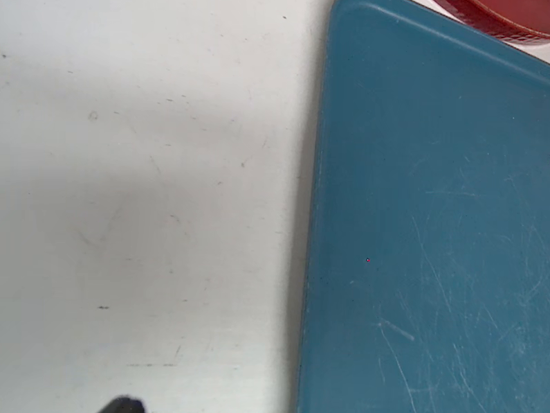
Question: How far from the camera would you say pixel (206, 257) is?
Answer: Around 21.4 cm.

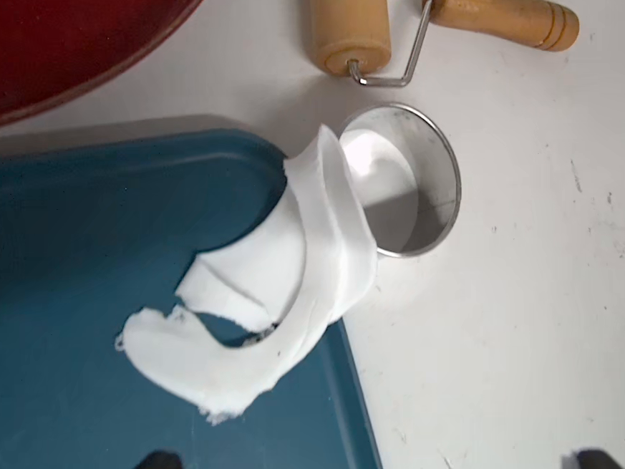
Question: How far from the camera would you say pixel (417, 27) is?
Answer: Around 25.8 cm.

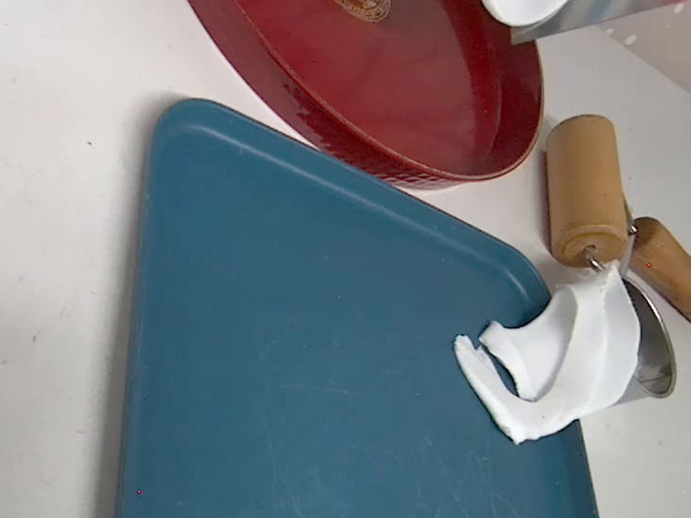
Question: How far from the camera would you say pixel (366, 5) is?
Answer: Around 44.1 cm.

